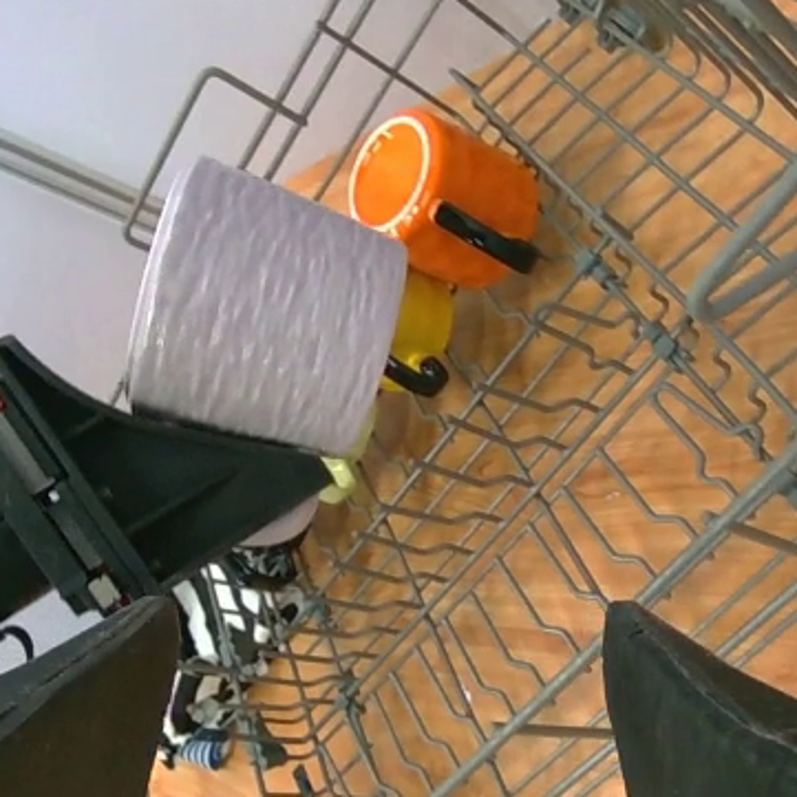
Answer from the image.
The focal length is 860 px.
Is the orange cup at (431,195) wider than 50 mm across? yes
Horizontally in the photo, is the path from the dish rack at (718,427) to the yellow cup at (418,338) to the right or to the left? left
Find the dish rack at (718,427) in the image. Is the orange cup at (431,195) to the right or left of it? left
